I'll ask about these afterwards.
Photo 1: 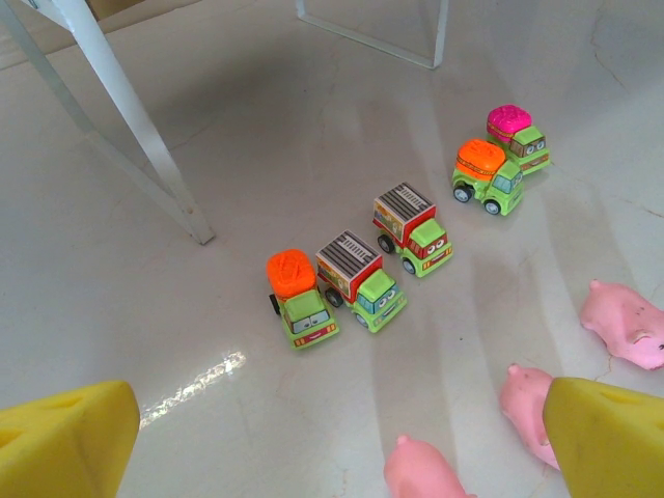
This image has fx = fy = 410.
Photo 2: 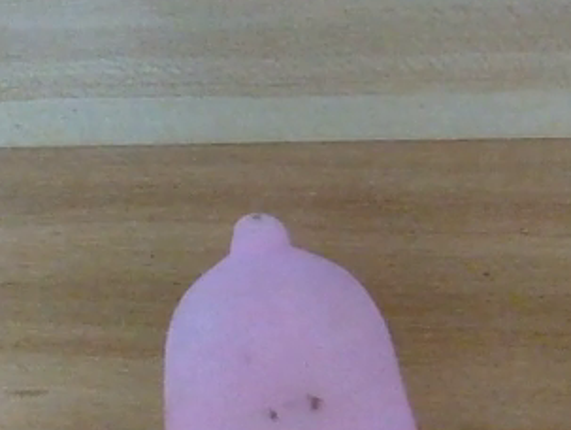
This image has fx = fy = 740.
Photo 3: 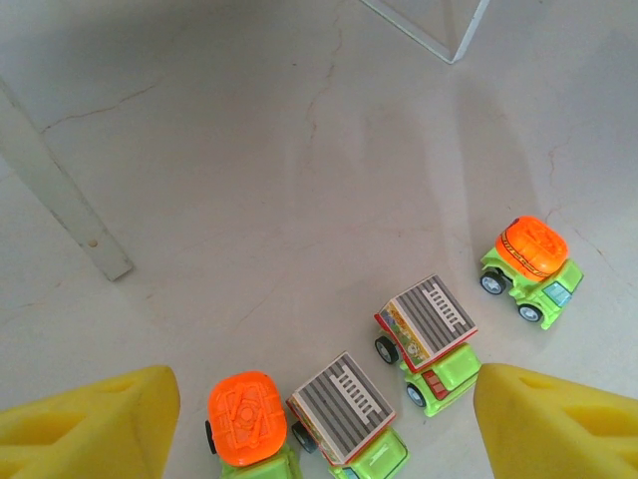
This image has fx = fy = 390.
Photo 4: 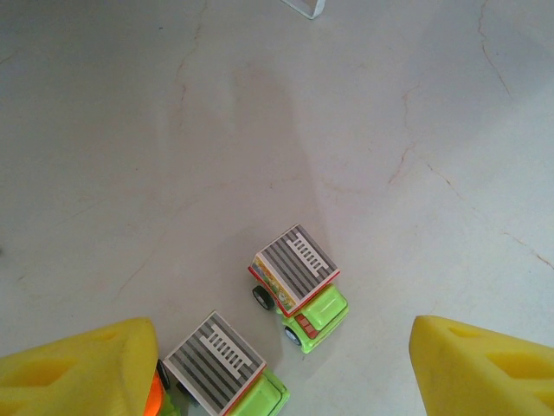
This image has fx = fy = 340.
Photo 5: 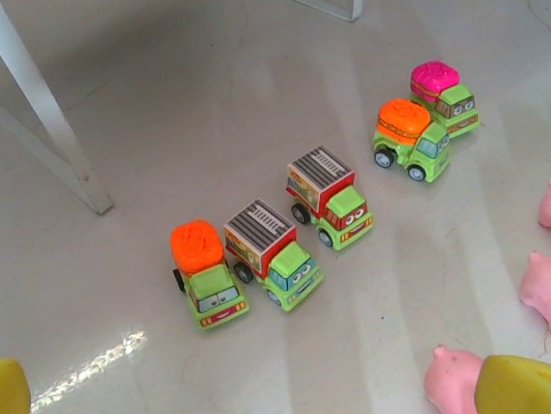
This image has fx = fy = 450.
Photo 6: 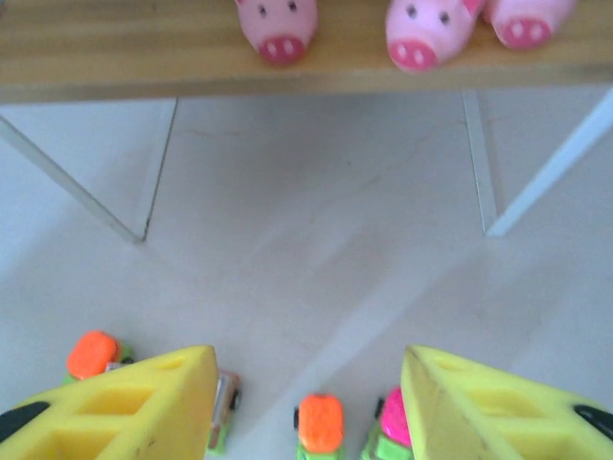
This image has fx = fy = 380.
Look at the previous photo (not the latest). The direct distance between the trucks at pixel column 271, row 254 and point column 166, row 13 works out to 32.3 cm.
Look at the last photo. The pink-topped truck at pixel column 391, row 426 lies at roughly 20.9 cm from the camera.
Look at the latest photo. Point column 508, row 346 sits 25.1 cm from the camera.
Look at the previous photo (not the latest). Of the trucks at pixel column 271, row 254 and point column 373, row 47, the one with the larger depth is point column 373, row 47.
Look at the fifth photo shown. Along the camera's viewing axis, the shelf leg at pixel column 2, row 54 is 19.6 cm out.
